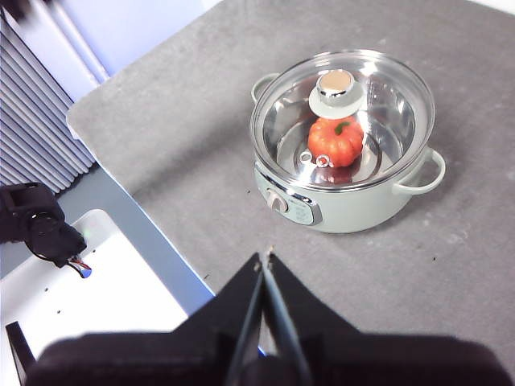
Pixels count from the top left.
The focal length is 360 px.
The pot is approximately 22.7 centimeters in width.
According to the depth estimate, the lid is 45.2 centimeters from the camera.
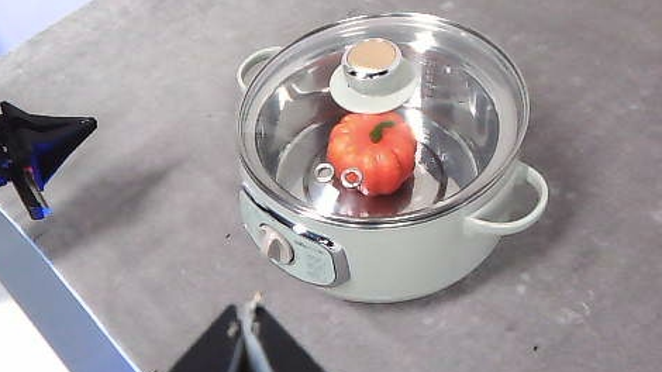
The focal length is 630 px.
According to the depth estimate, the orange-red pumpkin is 55.1 centimeters from the camera.
